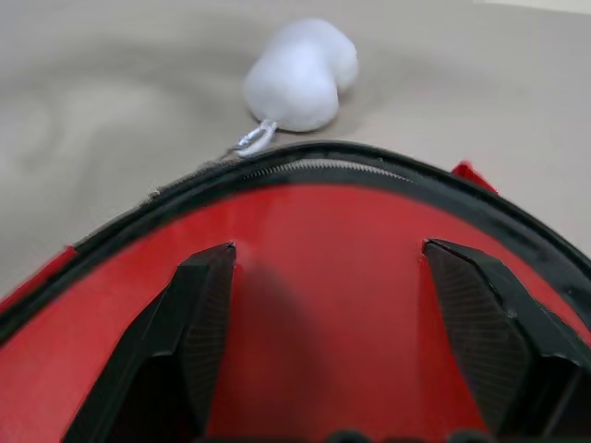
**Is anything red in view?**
Yes, a large red surface.

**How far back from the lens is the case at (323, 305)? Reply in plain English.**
Around 0.100 metres.

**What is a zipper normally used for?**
It is used to open and close things like bags or cases.

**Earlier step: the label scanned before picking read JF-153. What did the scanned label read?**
JF-153

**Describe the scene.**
A red item with a curved black edge and a zipper fills the lower part of the view, with two black gripper fingers in front of it. A soft white puffy object lies by the zipper on a pale grey surface.

